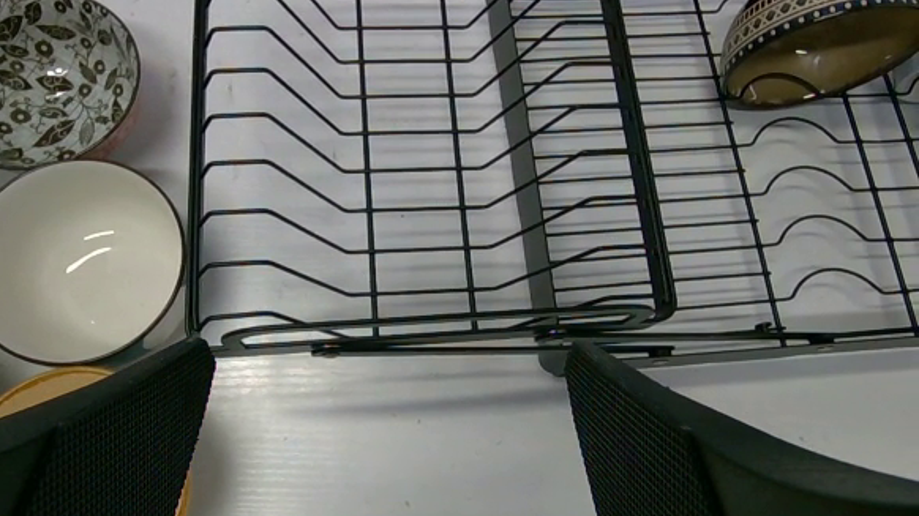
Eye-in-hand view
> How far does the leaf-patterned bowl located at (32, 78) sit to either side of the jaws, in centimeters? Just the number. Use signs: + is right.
-24.2
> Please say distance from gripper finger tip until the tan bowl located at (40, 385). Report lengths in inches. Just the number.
9.4
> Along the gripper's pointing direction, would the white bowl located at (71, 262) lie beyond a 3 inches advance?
yes
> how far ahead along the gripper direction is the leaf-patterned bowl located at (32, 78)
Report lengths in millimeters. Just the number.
265
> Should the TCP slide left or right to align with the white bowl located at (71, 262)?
left
